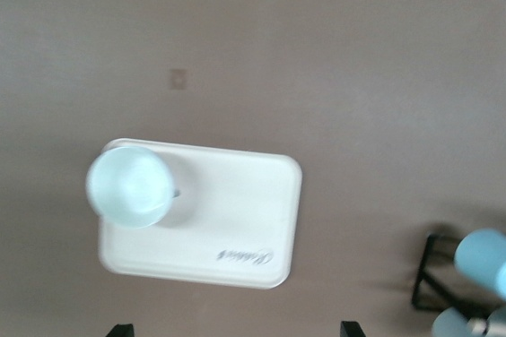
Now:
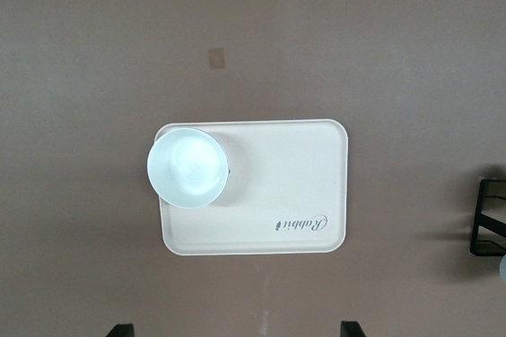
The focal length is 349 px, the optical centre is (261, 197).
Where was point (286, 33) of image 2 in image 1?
[251, 64]
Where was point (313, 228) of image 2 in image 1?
[256, 261]
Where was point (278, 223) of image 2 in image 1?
[222, 252]
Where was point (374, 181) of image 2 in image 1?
[323, 223]
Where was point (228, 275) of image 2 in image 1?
[164, 298]
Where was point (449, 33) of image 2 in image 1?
[412, 88]
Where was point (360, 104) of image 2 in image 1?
[317, 145]
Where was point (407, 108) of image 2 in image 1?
[364, 156]
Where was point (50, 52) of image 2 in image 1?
[3, 45]
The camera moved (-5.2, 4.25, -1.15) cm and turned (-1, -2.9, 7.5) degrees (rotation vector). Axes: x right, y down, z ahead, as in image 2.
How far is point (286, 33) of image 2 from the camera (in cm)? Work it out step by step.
Match in image 1: (251, 64)
Lens distortion: small
Corrected for the turn = (251, 64) rotated by (1, 2.9, -7.5) degrees = (251, 58)
Disparity in x = 251 - 286 = -35 px
Pixels from centre = 251 - 261 = -10 px
Depth = (focal length · move right - pixels from centre · move ahead) / disparity = (349 · (-5.2) - (-10) · (-1.15)) / (-35) = (-1814.8 - 11.5) / (-35) = -1826.3 / (-35) = 52.2 cm
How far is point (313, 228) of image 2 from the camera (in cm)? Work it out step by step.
Match in image 1: (256, 261)
Lens distortion: small
Corrected for the turn = (256, 261) rotated by (1, 2.9, -7.5) degrees = (282, 254)
Disparity in x = 282 - 313 = -31 px
Pixels from centre = 282 - 261 = 21 px
Depth = (focal length · move right - pixels from centre · move ahead) / disparity = (349 · (-5.2) - 21 · (-1.15)) / (-31) = (-1814.8 - (-24.15)) / (-31) = -1790.65 / (-31) = 57.8 cm
